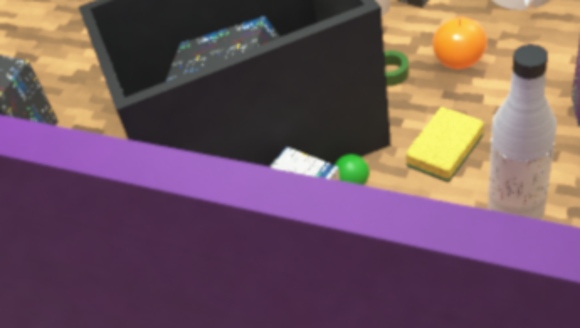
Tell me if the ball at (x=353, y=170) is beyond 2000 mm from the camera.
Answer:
No
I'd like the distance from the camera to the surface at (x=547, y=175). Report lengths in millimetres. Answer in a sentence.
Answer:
Its depth is about 934 mm.
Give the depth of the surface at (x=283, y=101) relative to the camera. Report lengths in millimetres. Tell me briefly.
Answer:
Around 967 mm.
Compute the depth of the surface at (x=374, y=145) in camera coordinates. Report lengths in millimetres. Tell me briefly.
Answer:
Close to 1078 mm.
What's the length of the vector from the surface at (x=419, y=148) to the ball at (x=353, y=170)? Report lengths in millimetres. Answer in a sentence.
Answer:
It's about 86 mm.
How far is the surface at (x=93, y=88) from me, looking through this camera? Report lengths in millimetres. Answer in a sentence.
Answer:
The depth is 1243 mm.
